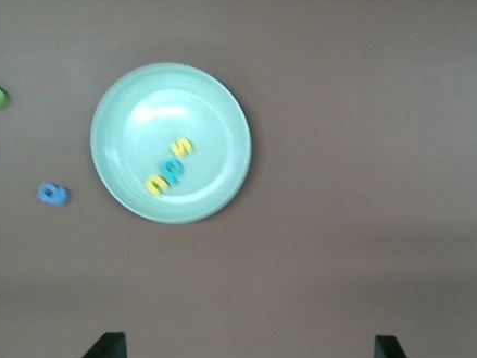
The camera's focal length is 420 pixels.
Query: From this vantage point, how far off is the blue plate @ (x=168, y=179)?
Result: Around 55.3 centimetres.
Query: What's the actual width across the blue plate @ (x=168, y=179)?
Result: About 20.1 centimetres, judging by the image.
